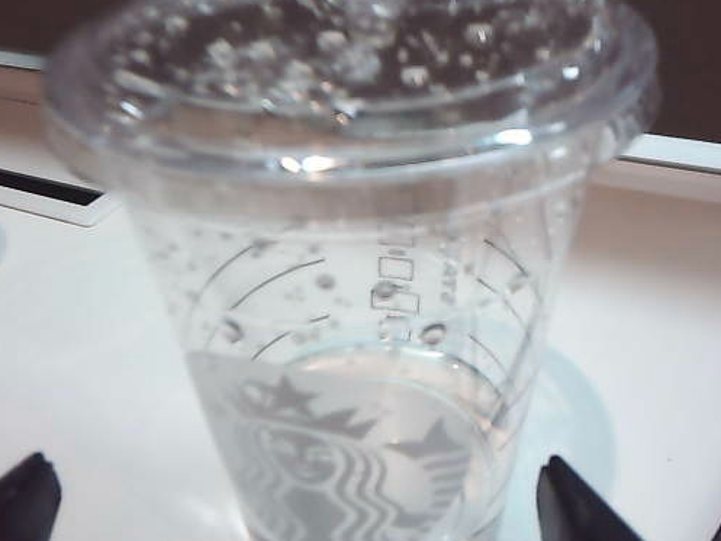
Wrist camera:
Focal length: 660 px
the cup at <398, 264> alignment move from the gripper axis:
2.1 centimeters right, then 8.6 centimeters down.
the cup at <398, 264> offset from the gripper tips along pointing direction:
17.6 centimeters.
